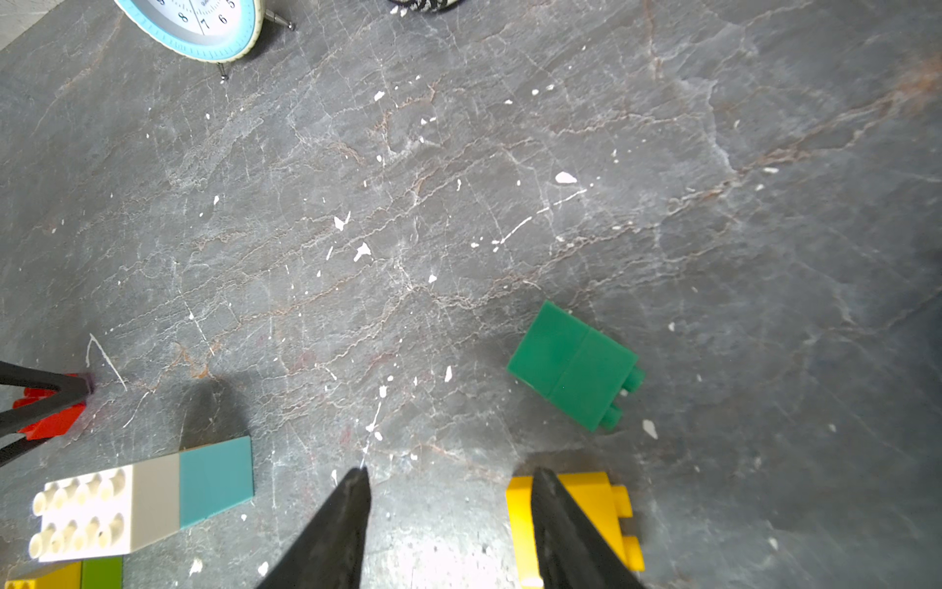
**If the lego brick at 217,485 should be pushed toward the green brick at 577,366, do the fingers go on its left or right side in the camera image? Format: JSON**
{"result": "left"}

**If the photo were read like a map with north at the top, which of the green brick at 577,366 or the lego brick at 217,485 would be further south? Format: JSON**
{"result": "the lego brick"}

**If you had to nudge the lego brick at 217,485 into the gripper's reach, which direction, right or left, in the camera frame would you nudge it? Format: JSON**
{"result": "right"}

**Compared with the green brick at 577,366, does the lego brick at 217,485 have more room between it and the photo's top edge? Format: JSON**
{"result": "yes"}

